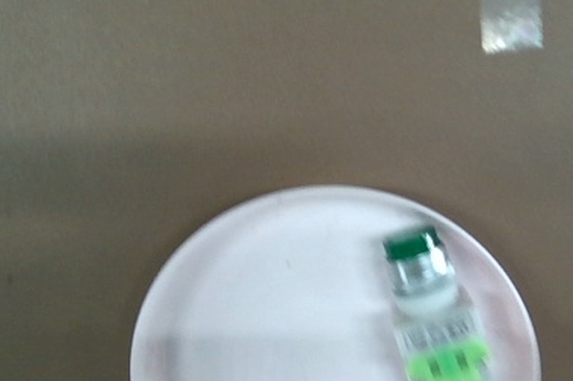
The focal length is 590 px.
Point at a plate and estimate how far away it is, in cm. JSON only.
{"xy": [265, 357], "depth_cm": 27.6}
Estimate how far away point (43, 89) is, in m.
0.248
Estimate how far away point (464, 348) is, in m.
0.246
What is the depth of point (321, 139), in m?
0.251
